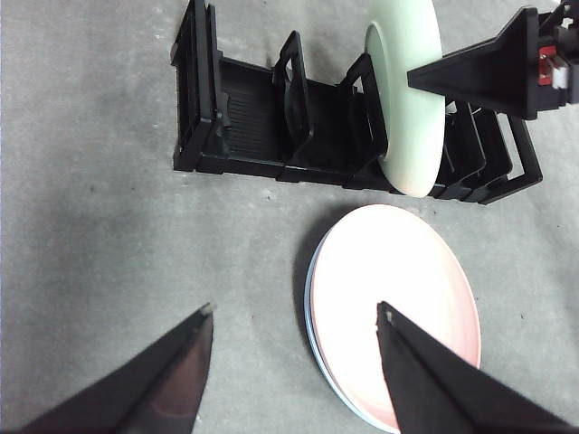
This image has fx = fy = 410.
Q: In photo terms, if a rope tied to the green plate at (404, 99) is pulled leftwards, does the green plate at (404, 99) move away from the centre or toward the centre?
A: toward the centre
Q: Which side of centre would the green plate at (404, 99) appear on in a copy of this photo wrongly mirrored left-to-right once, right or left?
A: left
